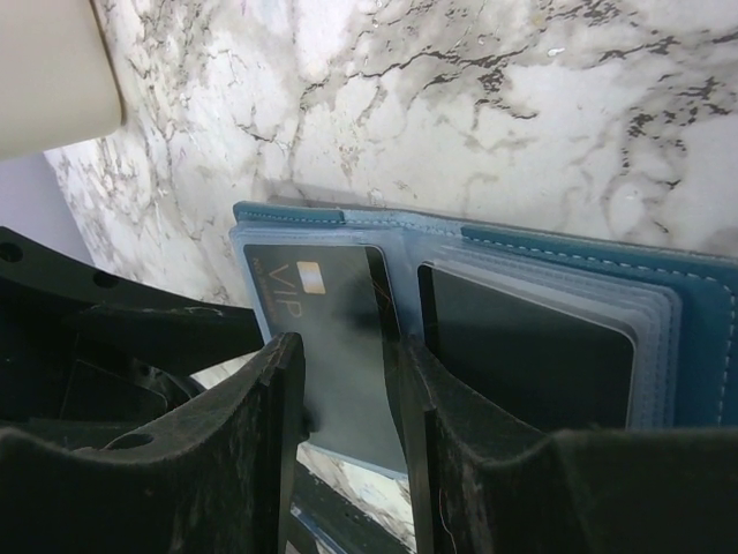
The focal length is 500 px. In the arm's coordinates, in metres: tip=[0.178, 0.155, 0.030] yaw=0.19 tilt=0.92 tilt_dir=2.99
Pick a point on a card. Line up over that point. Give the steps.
Card: pixel (322, 283)
Where the gripper would land: (367, 333)
Gap right in the picture: about -0.017 m
Gap up in the picture: about 0.011 m
Picture right, in the arm's axes = (cos(yaw), sin(yaw)) = (cos(0.19), sin(0.19)) = (0.982, 0.189)
Picture up, in the arm's axes = (-sin(yaw), cos(yaw)) = (-0.189, 0.982)
Move = gap right * picture right + gap up * picture up = -0.017 * (0.982, 0.189) + 0.011 * (-0.189, 0.982) = (-0.019, 0.008) m
New position = tip + move = (0.178, 0.155) + (-0.019, 0.008) = (0.159, 0.163) m
Distance to move = sqrt((-0.019)^2 + 0.008^2) = 0.021 m
Already lined up (within 0.02 m)? 0.021 >= 0.02, so no
